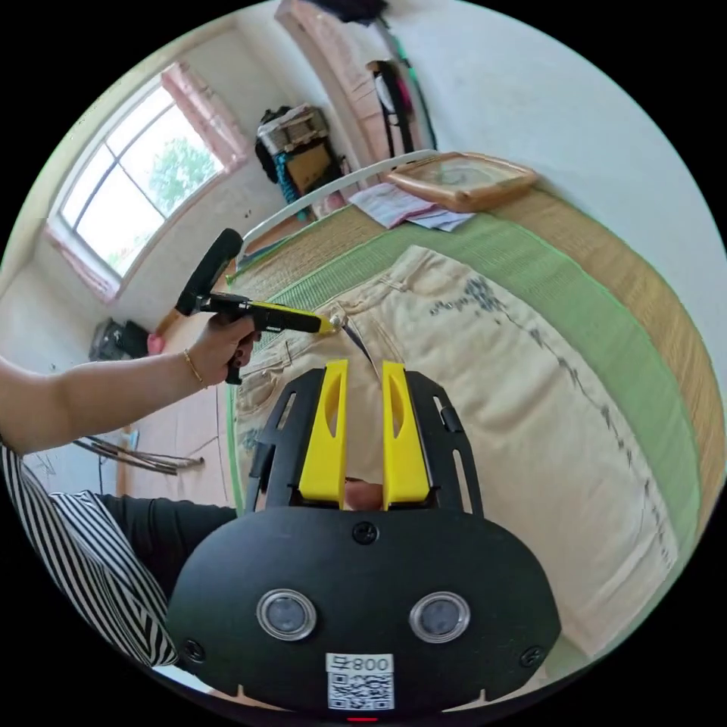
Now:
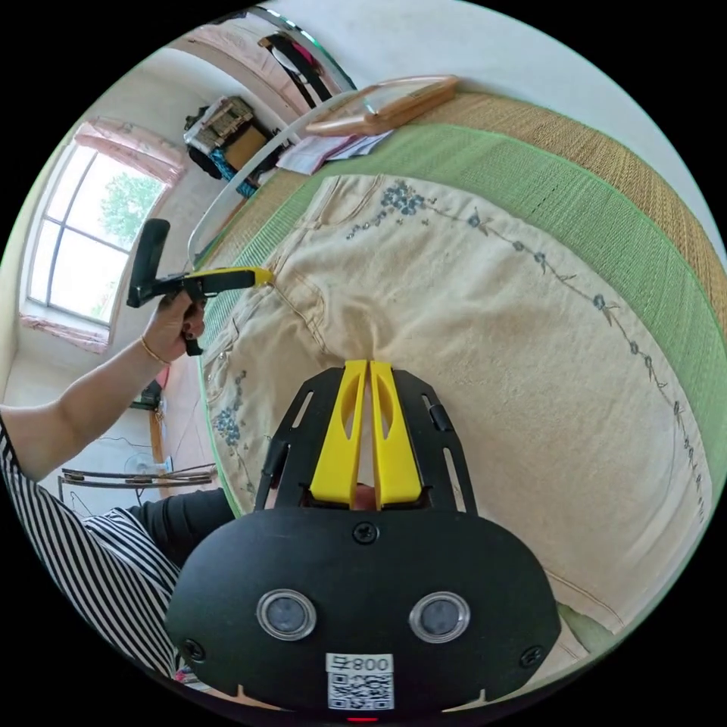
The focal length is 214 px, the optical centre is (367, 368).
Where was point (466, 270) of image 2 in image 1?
[523, 373]
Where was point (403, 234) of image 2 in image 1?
[480, 327]
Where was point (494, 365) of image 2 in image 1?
[532, 448]
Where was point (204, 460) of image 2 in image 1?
[176, 452]
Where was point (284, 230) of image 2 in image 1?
[358, 275]
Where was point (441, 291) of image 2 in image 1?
[504, 386]
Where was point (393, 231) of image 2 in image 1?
[472, 321]
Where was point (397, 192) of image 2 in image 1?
[479, 287]
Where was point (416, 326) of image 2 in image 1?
[482, 409]
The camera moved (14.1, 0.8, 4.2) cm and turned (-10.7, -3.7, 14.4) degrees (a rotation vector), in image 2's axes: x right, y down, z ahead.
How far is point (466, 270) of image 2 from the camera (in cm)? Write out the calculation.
In image 1: (523, 373)
Lens distortion: too large to triangulate
Depth by eye: about 22.8 cm
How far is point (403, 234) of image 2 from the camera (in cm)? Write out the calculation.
In image 1: (480, 327)
Lens distortion: too large to triangulate
Depth by eye: about 27.8 cm
